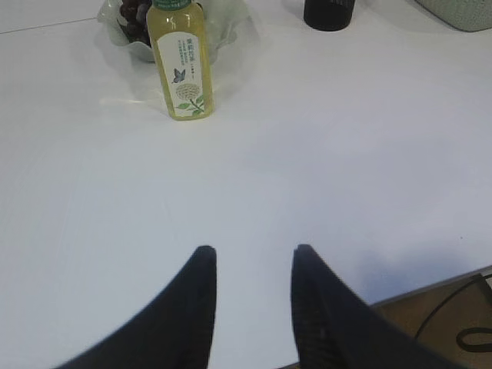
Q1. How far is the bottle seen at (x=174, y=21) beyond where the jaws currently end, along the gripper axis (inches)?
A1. About 12.6 inches along the axis.

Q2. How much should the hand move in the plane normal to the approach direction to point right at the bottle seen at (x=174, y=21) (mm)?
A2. Move 78 millimetres left and 77 millimetres up.

